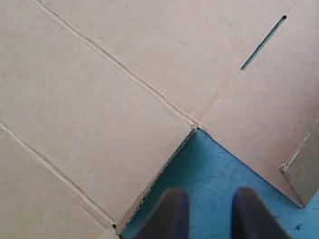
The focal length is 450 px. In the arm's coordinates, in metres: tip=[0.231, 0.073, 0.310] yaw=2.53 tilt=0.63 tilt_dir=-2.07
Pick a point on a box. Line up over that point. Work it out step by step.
Box: pixel (94, 25)
Going straight down, the gripper lands at: (226, 224)
Gap right in the image ≈ -0.118 m
Gap up in the image ≈ 0.168 m
Image right, in the arm's axes = (cos(yaw), sin(yaw)) = (cos(2.53), sin(2.53)) = (-0.819, 0.574)
Image up, in the arm's axes = (-sin(yaw), cos(yaw)) = (-0.574, -0.819)
Move = gap right × image right + gap up × image up = -0.118 × (-0.819, 0.574) + 0.168 × (-0.574, -0.819) = (0.000, -0.205) m
Target = tip + move = (0.231, 0.073) + (0.000, -0.205) = (0.231, -0.132) m
Length of the move = √(0.000² + (-0.205)²) = 0.205 m
Already lined up (within 0.02 m)? 0.205 ≥ 0.02, so no
